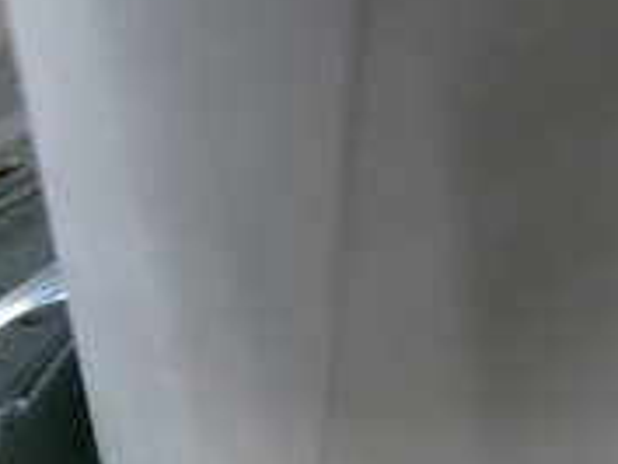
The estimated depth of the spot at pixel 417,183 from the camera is 4 cm.
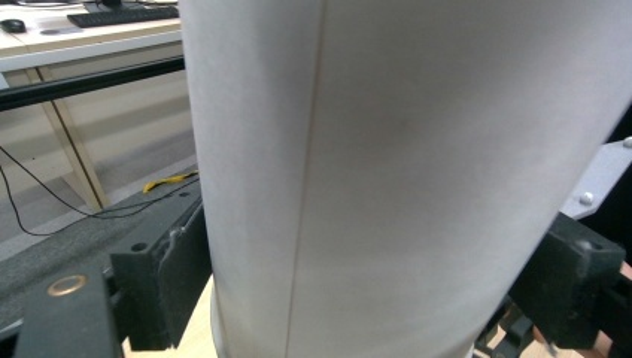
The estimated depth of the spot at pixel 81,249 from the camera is 132 cm.
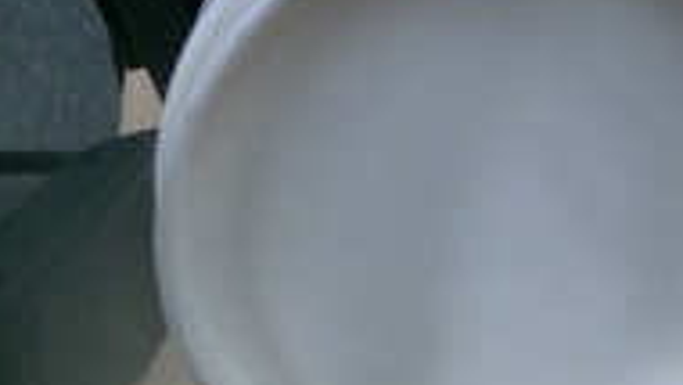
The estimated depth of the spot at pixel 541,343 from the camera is 9 cm.
